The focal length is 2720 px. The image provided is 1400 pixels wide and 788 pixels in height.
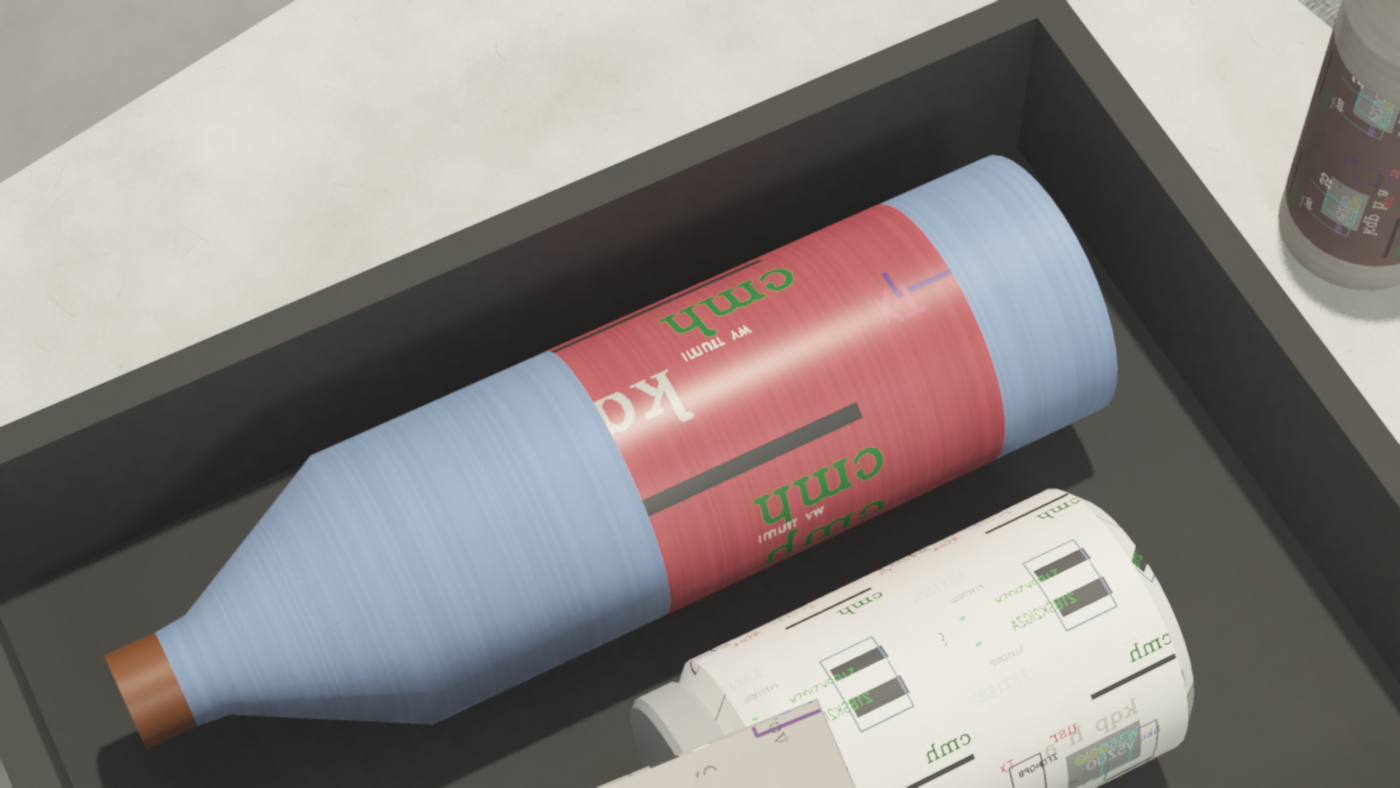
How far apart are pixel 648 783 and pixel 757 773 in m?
0.029

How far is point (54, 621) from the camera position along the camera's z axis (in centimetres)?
85.6

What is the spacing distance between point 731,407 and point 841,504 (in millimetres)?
49

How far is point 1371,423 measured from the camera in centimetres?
80.4

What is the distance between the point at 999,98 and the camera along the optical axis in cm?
91.2

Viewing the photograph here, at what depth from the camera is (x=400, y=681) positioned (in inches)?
30.71

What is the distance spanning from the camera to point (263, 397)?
0.842 meters

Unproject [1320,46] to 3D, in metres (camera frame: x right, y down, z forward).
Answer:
(0.221, -0.124, 0.969)

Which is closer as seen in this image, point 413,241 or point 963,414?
point 963,414

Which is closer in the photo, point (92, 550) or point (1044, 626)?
point (1044, 626)

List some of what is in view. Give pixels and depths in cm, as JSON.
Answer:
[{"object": "bottle", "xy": [645, 465], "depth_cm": 78.7}]

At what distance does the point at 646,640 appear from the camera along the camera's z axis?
85.0 cm

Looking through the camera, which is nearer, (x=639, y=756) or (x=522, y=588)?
(x=522, y=588)

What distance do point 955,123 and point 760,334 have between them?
0.147m

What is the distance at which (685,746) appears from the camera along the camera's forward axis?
746mm

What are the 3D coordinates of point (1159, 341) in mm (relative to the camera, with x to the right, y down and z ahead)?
(152, -17, 901)

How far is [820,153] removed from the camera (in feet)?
2.904

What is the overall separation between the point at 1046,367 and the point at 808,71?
191mm
